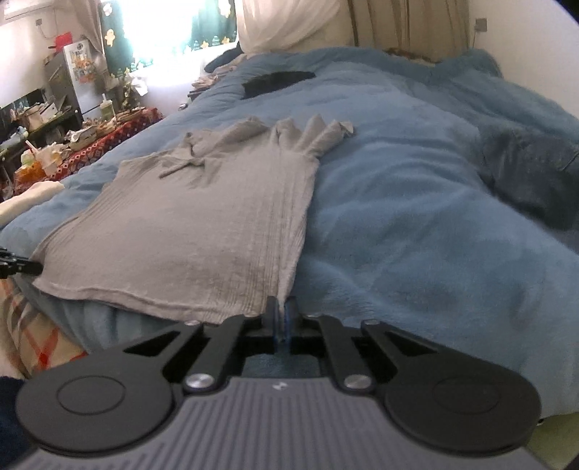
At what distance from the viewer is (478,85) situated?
714 mm

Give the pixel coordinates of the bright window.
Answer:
(163, 32)

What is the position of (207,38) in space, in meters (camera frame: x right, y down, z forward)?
(-0.585, -1.624, 1.649)

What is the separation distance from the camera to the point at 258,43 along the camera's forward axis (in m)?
1.544

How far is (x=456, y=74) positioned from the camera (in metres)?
0.896

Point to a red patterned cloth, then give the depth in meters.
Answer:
[108,133], 1.281 meters

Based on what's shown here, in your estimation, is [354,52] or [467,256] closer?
[467,256]

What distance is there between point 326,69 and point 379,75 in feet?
1.115

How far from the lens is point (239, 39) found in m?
1.570

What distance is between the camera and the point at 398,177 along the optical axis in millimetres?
199

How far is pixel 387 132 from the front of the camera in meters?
0.310

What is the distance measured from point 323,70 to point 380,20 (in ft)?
2.315

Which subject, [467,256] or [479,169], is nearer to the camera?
[467,256]

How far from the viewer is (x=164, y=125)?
2.417ft

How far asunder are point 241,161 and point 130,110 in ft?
5.960

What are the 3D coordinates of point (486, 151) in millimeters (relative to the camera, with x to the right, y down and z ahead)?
(284, -121, 270)

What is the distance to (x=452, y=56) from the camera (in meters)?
1.117

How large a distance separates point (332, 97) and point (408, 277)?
53.2 centimetres

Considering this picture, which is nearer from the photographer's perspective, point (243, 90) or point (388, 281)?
point (388, 281)
